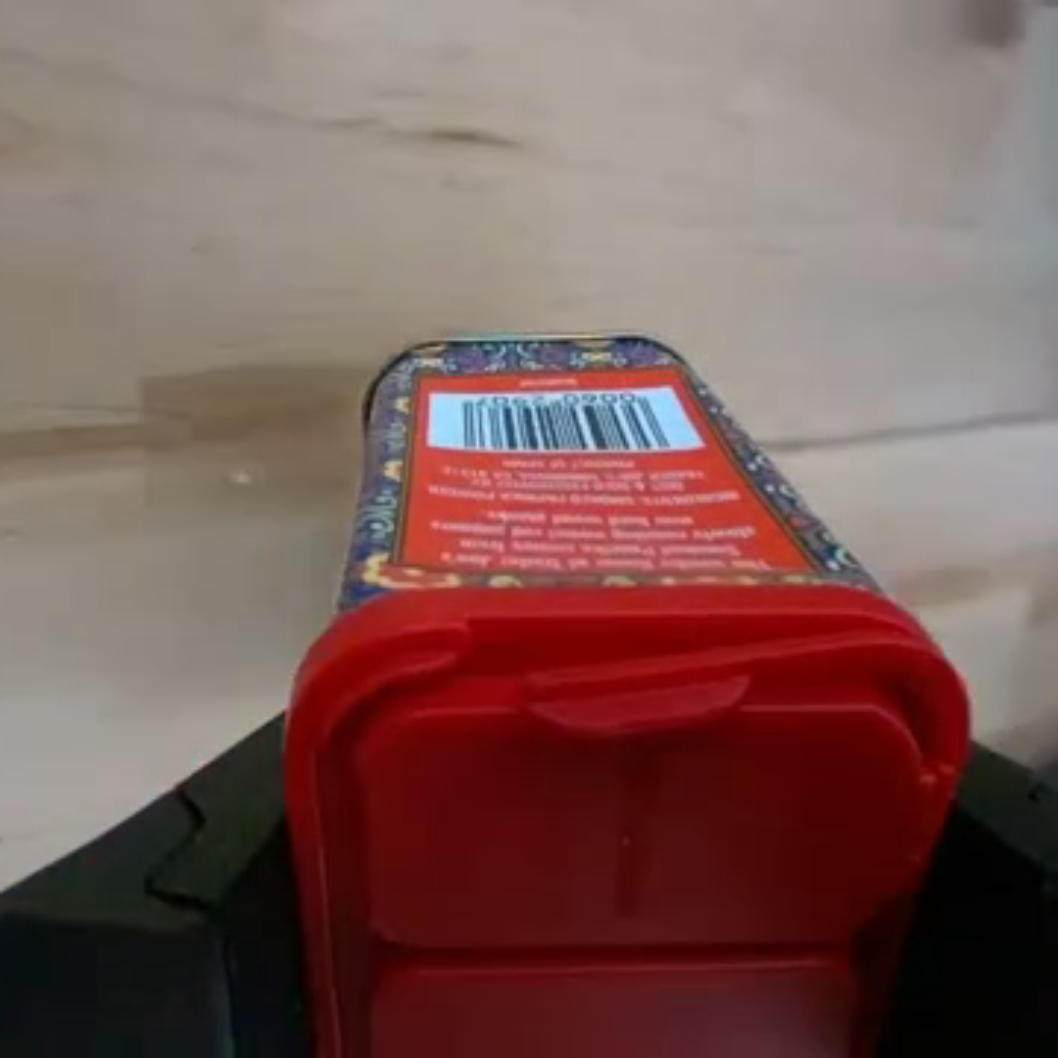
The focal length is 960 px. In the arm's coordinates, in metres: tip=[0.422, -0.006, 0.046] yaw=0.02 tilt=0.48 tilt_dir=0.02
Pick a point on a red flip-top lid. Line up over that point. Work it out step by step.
Red flip-top lid: pixel (621, 777)
Spot straight below the gripper: (380, 545)
Offset right in the image ≈ -0.021 m, ignoring height (the point only appears right of the landing spot because of the viewpoint)
Offset up in the image ≈ 0.019 m, ignoring height (the point only appears below the landing spot because of the viewpoint)
Image right, in the arm's axes = (cos(yaw), sin(yaw)) = (cos(0.02), sin(0.02)) = (1.000, 0.020)
Image up, in the arm's axes = (-sin(yaw), cos(yaw)) = (-0.020, 1.000)
Move = offset right × image right + offset up × image up = -0.021 × (1.000, 0.020) + 0.019 × (-0.020, 1.000) = (-0.021, 0.019) m
Target = tip + move = (0.422, -0.006) + (-0.021, 0.019) = (0.401, 0.013) m
Distance to move = √((-0.021)² + 0.019²) = 0.028 m
Lined up before moving (within 0.02 m)? 0.028 ≥ 0.02, so no
